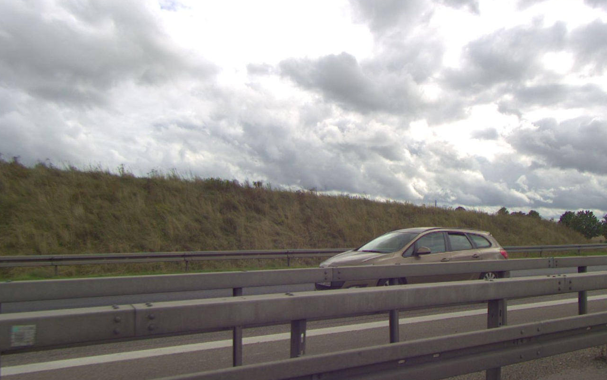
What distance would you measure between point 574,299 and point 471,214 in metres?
38.5

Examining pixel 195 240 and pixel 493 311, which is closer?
pixel 493 311

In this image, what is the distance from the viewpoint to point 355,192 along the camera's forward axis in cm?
3968

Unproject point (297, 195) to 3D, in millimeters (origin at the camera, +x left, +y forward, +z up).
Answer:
(417, 35019, -449)

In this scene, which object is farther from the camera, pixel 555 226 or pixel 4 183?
pixel 555 226

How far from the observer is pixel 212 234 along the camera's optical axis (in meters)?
27.2

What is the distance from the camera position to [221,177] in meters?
32.7

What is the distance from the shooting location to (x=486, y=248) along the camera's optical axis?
991cm

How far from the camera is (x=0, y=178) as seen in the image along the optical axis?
82.3ft

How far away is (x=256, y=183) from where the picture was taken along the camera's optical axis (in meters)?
35.6

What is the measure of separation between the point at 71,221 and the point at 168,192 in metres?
6.51

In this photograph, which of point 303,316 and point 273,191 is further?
point 273,191

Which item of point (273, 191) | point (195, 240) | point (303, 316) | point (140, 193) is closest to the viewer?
point (303, 316)

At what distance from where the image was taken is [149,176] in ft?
98.3

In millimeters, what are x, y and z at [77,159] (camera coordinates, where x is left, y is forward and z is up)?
(14210, 30026, 1776)

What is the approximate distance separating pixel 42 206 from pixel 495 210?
42.5 metres

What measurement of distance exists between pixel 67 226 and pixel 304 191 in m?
17.4

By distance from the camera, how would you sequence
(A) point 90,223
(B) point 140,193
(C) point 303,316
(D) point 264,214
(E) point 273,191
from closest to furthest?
1. (C) point 303,316
2. (A) point 90,223
3. (B) point 140,193
4. (D) point 264,214
5. (E) point 273,191

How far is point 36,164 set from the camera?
2746cm

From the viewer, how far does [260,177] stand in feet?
118

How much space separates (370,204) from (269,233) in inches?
479

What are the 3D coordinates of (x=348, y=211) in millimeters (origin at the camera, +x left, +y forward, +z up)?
(-3592, 36561, -1643)

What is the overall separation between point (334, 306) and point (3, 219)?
79.0 feet
